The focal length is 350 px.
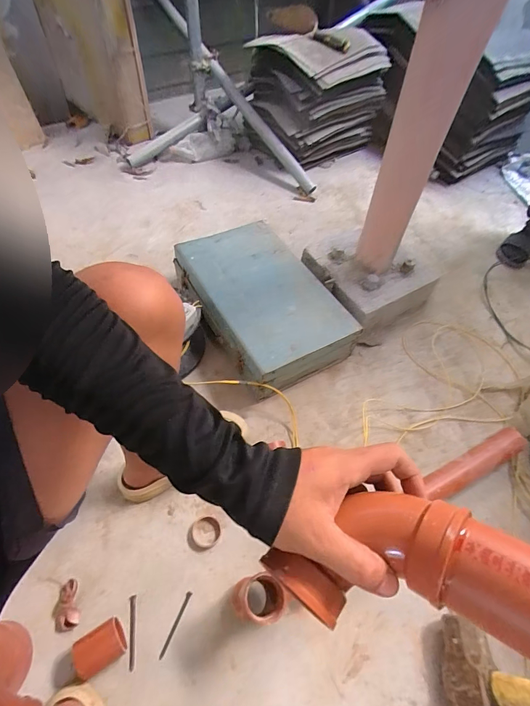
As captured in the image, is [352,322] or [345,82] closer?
[352,322]

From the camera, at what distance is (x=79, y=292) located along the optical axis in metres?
0.290

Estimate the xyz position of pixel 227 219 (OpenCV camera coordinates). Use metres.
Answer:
(-0.137, -0.490, 1.296)

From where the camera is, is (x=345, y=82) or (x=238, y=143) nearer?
(x=345, y=82)

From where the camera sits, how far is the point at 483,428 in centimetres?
86.8

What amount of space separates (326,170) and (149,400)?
4.918ft

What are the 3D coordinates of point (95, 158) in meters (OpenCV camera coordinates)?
(-0.688, -0.788, 1.429)

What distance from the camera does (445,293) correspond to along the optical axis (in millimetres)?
1108

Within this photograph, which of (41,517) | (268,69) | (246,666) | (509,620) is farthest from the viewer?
(268,69)

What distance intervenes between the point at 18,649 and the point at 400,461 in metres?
0.701

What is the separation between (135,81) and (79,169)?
1.314ft

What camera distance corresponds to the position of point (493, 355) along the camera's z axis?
1014 millimetres

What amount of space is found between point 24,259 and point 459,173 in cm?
166.2

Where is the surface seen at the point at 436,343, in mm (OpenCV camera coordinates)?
(489, -27, 1010)

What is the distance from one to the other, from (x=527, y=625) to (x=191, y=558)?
61.5 centimetres

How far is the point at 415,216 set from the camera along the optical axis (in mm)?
1328

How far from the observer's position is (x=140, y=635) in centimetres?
60.5

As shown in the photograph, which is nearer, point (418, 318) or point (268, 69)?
point (418, 318)

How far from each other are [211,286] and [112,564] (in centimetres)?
64.6

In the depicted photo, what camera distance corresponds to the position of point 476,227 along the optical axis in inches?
52.78

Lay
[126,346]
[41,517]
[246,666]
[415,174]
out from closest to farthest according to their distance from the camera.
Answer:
[126,346] → [41,517] → [246,666] → [415,174]

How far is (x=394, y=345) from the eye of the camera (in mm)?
1002

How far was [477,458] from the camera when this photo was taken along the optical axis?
76.5 centimetres
